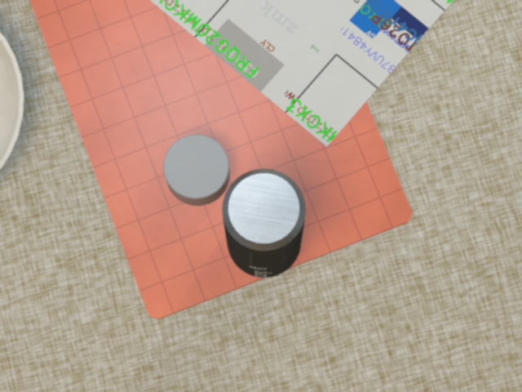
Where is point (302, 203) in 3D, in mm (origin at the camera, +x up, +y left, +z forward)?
(-5, -26, 983)

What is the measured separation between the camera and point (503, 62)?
3.737 ft

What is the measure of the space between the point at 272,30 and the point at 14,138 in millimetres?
206

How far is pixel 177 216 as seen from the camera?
3.659 feet

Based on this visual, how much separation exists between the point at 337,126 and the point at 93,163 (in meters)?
0.18

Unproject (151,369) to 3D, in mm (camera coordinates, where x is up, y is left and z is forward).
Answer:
(-123, 78, 1098)

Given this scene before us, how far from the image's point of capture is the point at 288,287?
3.636 ft

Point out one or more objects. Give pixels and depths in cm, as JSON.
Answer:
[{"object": "can", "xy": [263, 222], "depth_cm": 97.8}]

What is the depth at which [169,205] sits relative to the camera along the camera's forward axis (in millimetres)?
1117

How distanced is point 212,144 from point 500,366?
257 millimetres

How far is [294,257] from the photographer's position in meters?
1.08

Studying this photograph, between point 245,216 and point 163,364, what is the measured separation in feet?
0.56

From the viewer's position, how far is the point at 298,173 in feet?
3.68

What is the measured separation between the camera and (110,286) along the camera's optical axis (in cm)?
110.9

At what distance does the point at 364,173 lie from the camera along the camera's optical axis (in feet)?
3.68
